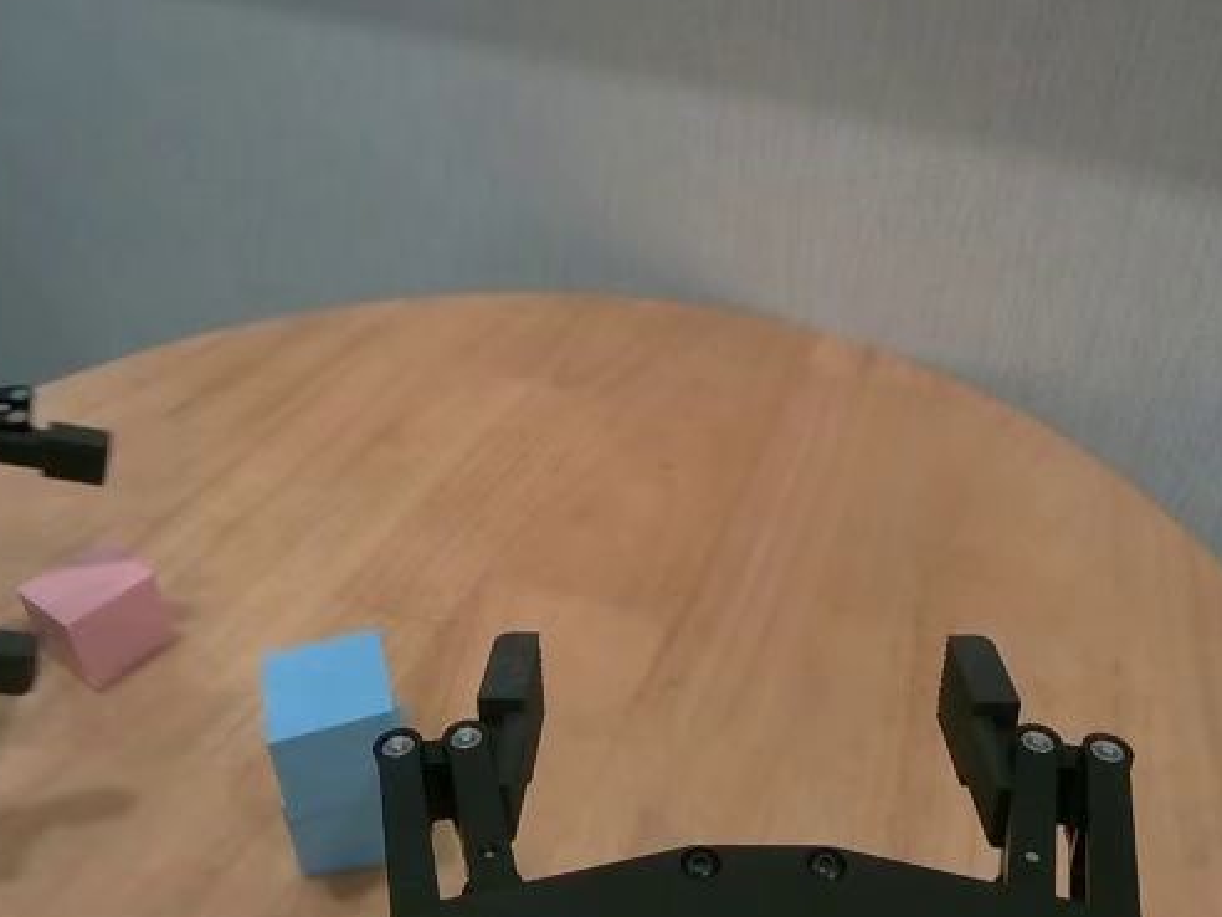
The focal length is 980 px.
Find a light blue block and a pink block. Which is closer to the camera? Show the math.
Light blue block: pixel (326, 689), depth: about 24.6 cm
Pink block: pixel (95, 610), depth: about 30.9 cm
Compare the depths: 24.6 < 30.9
Closer to the camera: light blue block
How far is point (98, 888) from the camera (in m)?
0.26
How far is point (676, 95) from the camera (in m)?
0.53
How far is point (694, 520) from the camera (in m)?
0.40
